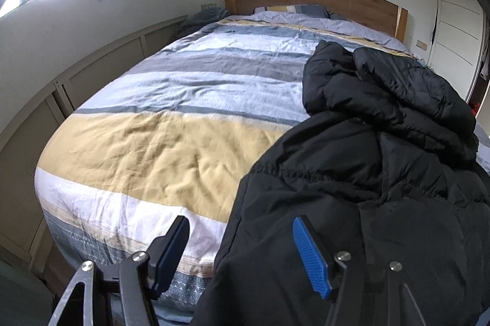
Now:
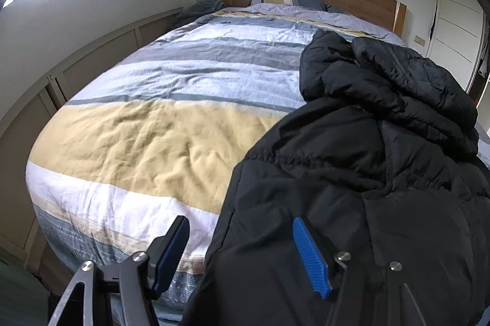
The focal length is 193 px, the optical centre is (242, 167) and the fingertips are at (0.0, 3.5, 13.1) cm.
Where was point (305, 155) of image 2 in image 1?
[306, 169]
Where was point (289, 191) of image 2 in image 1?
[291, 202]
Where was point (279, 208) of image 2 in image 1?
[282, 217]
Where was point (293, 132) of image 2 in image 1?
[295, 147]
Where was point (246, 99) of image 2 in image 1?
[252, 112]
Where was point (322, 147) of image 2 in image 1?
[322, 160]
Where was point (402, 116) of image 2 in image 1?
[400, 127]
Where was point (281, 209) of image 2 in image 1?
[283, 217]
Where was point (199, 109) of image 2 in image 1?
[207, 122]
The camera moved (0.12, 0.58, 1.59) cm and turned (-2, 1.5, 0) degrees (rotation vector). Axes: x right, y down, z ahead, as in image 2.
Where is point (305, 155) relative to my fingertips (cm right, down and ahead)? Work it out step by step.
In image 1: (306, 169)
Lens distortion: small
Without the rotation = (306, 169) rotated by (2, -1.5, 0) degrees = (300, 162)
Parallax in y = 162 - 155 = 7 px, too small to triangulate
Estimated depth ≈ 17.2 cm
Right of the camera ≈ 5.8 cm
Down from the camera ≈ -1.1 cm
Offset = (right, down, depth) - fingertips = (5.8, -1.1, 17.2) - (0.0, 3.5, 13.1) = (5.8, -4.6, 4.1) cm
Between the fingers? no
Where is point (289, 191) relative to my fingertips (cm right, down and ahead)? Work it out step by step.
In image 1: (291, 202)
Lens distortion: small
Without the rotation = (291, 202) rotated by (2, -1.5, 0) degrees = (285, 195)
Parallax in x = 285 - 289 = -4 px, too small to triangulate
Estimated depth ≈ 14.5 cm
Right of the camera = (x - centre x) · depth / focal length = (289 - 242) · 14.5 / 193 = 3.5 cm
Down from the camera = (y - centre y) · depth / focal length = (191 - 167) · 14.5 / 193 = 1.8 cm
Offset = (right, down, depth) - fingertips = (3.5, 1.8, 14.5) - (0.0, 3.5, 13.1) = (3.5, -1.7, 1.4) cm
Between the fingers? no
